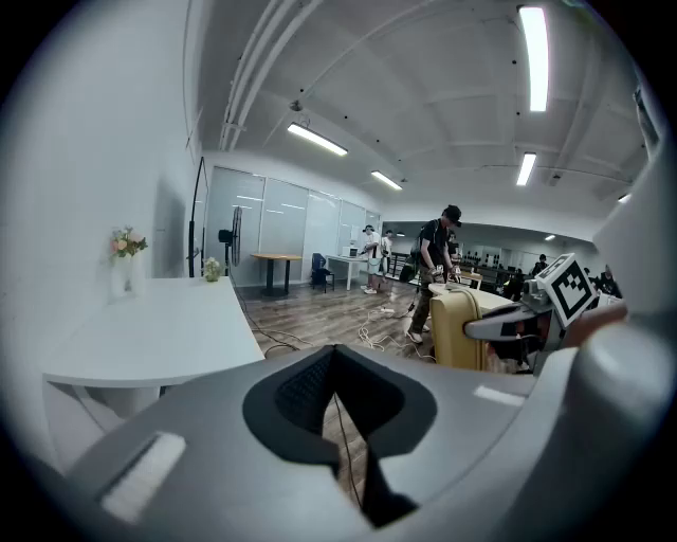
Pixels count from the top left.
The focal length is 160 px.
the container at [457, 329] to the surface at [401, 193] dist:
611 centimeters.
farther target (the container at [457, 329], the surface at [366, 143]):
The surface at [366, 143].
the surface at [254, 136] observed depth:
262 centimeters.
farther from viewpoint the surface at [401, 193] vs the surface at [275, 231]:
The surface at [401, 193].
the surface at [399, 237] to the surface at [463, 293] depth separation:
552 centimeters.
